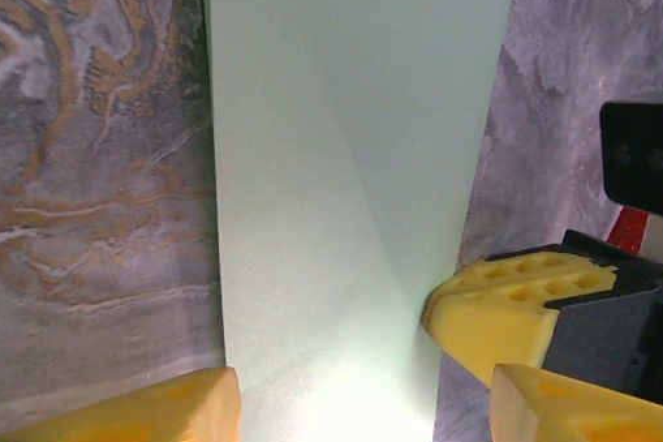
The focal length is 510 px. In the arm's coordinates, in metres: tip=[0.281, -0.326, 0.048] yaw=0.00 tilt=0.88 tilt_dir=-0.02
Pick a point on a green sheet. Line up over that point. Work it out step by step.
Green sheet: pixel (358, 8)
Where the gripper would land: (248, 320)
Error right in the image ≈ 0.035 m
Error up in the image ≈ 0.061 m
Image right, in the arm's axes = (cos(yaw), sin(yaw)) = (cos(0.00), sin(0.00)) = (1.000, 0.000)
Image up, in the arm's axes = (-sin(yaw), cos(yaw)) = (0.000, 1.000)
Move = error right × image right + error up × image up = 0.035 × (1.000, 0.000) + 0.061 × (0.000, 1.000) = (0.035, 0.061) m
New position = tip + move = (0.281, -0.326) + (0.035, 0.061) = (0.316, -0.265) m
Distance to move = √(0.035² + 0.061²) = 0.070 m
Lined up before the move (within 0.02 m)? 0.070 ≥ 0.02, so no
